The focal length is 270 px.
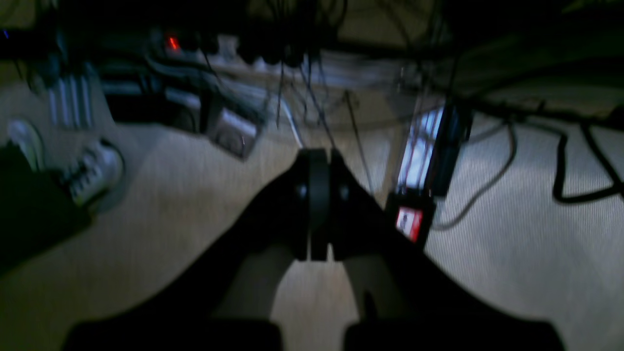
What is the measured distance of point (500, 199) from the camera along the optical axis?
316 mm

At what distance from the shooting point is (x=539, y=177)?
303 mm

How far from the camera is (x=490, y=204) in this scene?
1.045 feet
